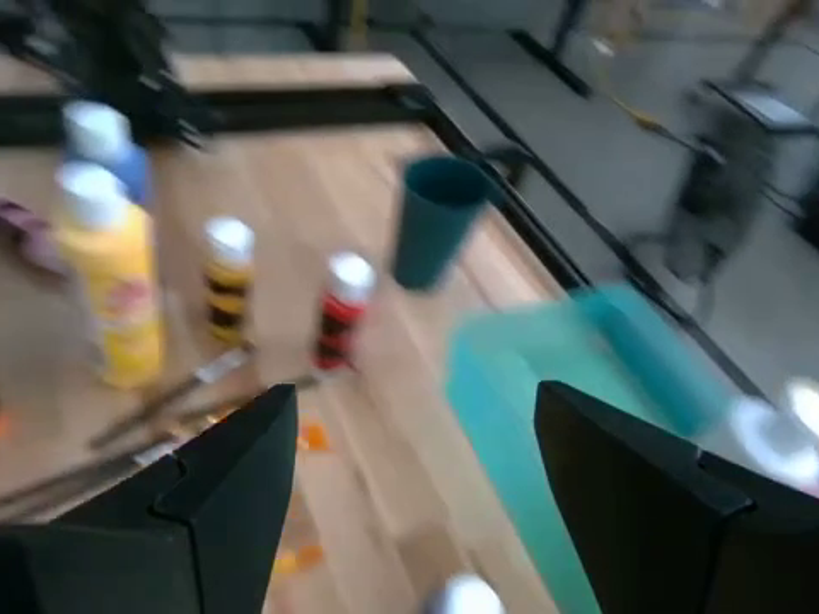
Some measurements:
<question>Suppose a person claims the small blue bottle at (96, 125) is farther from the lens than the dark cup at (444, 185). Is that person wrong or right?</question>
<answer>wrong</answer>
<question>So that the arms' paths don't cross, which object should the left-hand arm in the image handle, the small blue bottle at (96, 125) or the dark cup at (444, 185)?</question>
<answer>the small blue bottle</answer>
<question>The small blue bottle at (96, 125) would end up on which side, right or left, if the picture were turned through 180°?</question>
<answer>right</answer>
